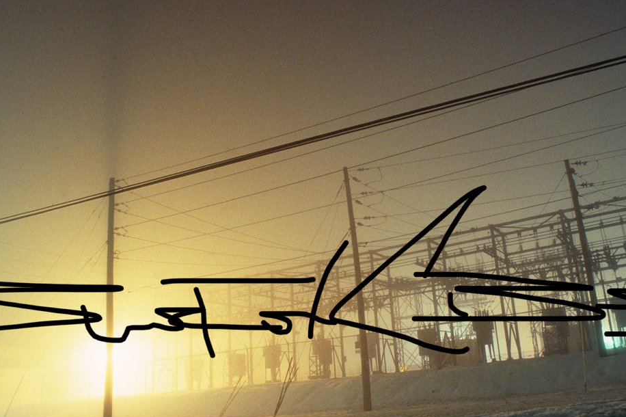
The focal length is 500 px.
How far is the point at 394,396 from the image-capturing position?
25697 millimetres

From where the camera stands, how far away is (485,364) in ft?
85.6

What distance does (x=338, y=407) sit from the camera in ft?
88.9

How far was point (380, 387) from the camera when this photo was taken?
27403 millimetres

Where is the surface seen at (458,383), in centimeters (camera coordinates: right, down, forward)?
(736, 890, 2463)

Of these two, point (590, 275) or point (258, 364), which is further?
point (258, 364)

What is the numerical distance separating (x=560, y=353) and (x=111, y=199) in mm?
24777

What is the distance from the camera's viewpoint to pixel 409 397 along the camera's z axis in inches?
990

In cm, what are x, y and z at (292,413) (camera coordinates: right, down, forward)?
(-102, 1080, 2626)

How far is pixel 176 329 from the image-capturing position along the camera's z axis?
3.46 metres

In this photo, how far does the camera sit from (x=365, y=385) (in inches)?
859

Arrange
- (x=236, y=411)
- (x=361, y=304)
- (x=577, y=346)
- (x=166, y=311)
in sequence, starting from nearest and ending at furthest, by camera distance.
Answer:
(x=166, y=311) → (x=361, y=304) → (x=577, y=346) → (x=236, y=411)

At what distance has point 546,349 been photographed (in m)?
27.6

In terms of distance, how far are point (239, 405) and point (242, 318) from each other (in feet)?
41.0

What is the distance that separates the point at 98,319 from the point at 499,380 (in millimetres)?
24130

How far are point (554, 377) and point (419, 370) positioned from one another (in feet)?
27.6

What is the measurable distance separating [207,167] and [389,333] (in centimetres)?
604

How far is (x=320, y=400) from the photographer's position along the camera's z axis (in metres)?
28.5

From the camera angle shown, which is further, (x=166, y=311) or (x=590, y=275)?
(x=590, y=275)

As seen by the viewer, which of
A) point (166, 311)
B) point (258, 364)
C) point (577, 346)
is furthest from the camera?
point (258, 364)

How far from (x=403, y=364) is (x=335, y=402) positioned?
828cm

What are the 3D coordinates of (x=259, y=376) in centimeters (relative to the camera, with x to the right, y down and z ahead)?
(-438, 1424, 4263)

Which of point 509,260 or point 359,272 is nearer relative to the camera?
point 359,272
